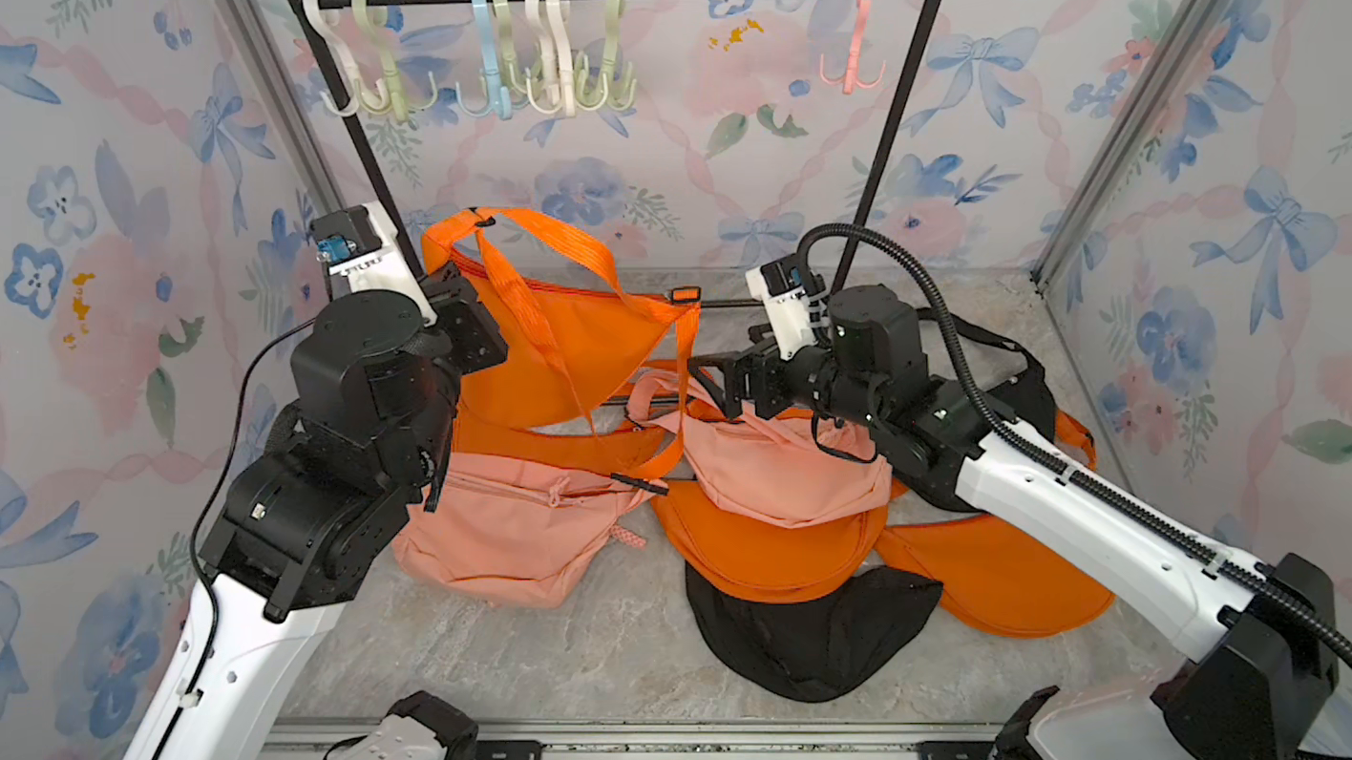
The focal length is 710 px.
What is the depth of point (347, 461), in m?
0.412
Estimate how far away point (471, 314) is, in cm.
49.7
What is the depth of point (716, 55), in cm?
97.1
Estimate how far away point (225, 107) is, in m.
0.894
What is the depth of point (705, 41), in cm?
96.5
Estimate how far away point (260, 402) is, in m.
0.960
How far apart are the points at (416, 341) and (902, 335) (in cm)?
36.4
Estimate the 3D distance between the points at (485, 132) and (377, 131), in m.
0.159
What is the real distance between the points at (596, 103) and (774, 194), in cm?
48.6
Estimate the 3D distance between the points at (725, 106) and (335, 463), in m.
0.806
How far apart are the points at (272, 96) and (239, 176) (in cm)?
12.7
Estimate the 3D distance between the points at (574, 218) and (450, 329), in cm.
70.8
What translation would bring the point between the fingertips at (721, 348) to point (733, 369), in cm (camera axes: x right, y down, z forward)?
0.3, 2.0, -10.5
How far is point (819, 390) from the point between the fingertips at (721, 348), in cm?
14.5
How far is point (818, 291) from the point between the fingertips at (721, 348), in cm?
15.0
